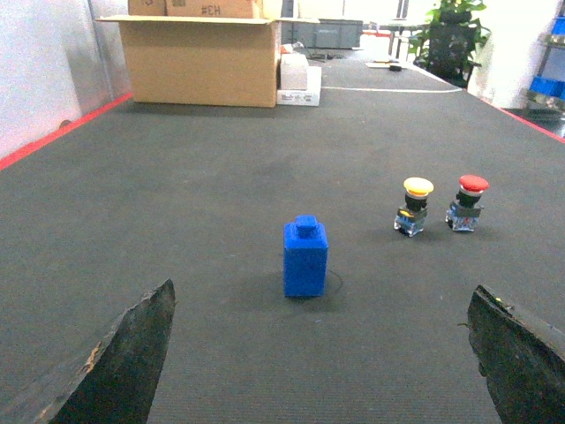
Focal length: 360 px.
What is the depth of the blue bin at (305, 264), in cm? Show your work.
Physical size: about 9.2 cm
Edge pixels: (305, 215), (305, 296)
Apparent size = 296 - 215 = 81 px
Distance = focal length * physical size / apparent size = 360 * 9.2 / 81 = 40.9 cm
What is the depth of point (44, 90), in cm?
86.4
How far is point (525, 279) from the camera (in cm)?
43.7
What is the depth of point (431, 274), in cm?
44.2
